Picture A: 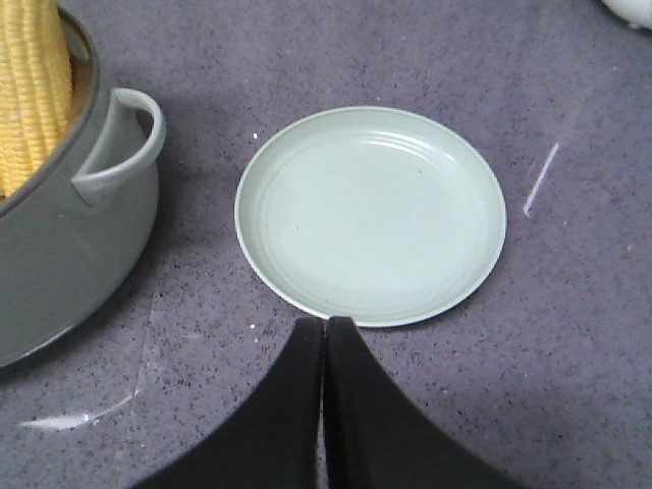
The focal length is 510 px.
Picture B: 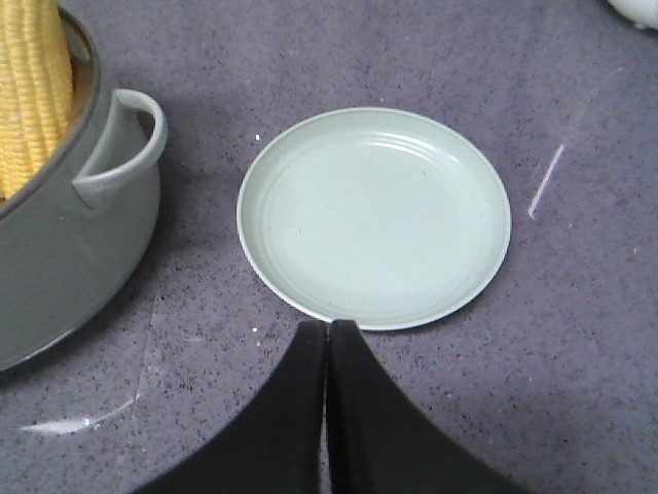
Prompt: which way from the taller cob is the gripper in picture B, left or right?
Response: right

